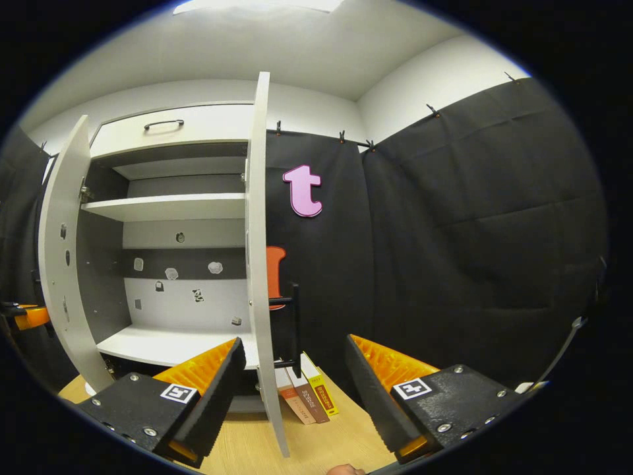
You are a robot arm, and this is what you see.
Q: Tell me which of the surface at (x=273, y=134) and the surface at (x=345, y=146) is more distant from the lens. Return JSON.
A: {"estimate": "surface at (x=345, y=146)"}
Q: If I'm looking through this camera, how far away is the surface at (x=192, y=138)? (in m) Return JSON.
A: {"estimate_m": 0.266}
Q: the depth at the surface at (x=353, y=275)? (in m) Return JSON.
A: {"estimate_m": 0.526}
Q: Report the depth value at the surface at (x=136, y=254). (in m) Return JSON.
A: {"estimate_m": 0.324}
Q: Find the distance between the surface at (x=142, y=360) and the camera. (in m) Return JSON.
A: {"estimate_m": 0.187}
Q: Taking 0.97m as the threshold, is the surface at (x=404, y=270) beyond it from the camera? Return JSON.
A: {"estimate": false}
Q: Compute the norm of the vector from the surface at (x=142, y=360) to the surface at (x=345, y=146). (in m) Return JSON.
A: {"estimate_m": 0.771}
